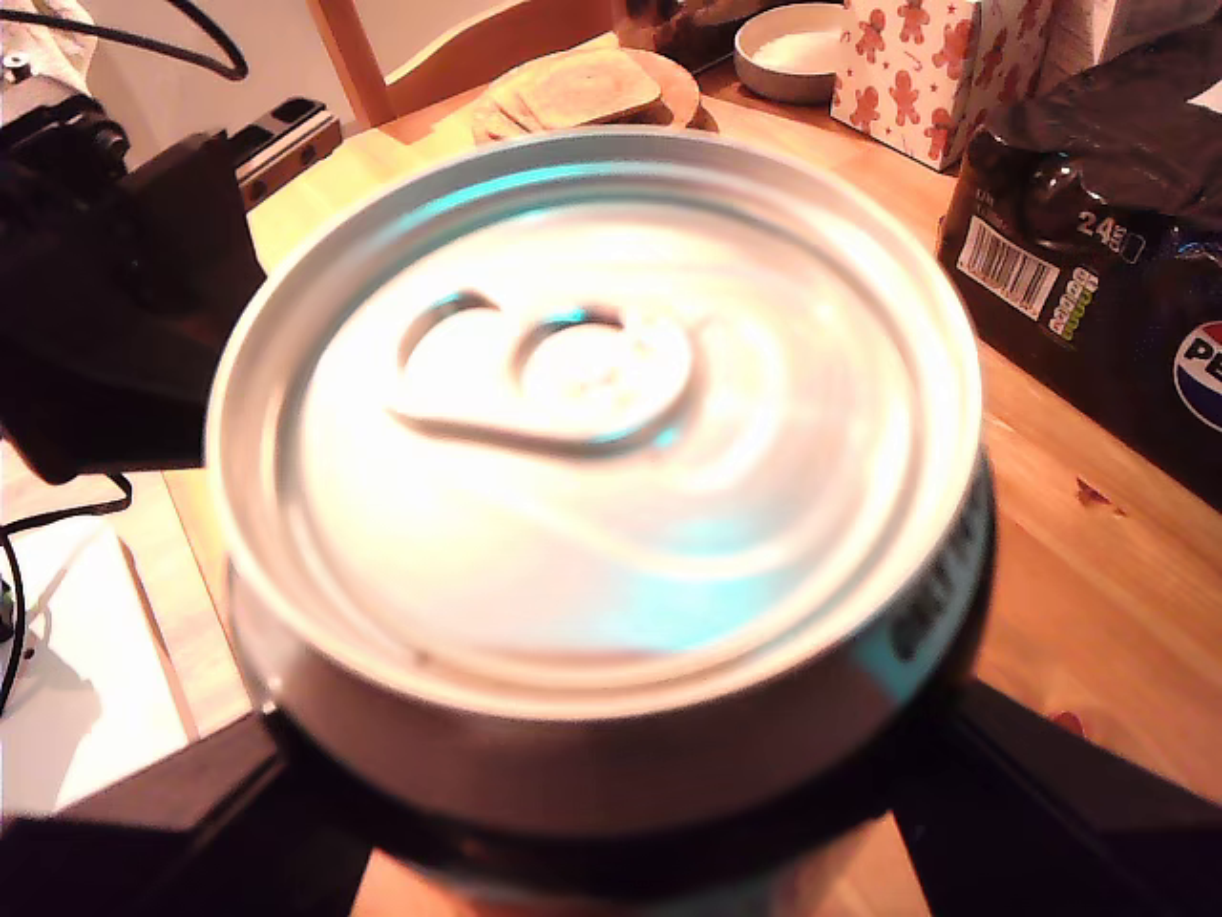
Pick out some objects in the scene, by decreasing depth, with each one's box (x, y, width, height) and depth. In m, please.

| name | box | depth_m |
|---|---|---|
| wooden chair | [309, 0, 304, 126] | 0.795 |
| white bowl | [735, 4, 113, 99] | 0.739 |
| round wooden board | [470, 50, 231, 93] | 0.669 |
| bread slice | [516, 50, 145, 80] | 0.666 |
| gingerbread patterned box | [831, 0, 225, 170] | 0.607 |
| black Pepsi multipack | [939, 15, 283, 495] | 0.439 |

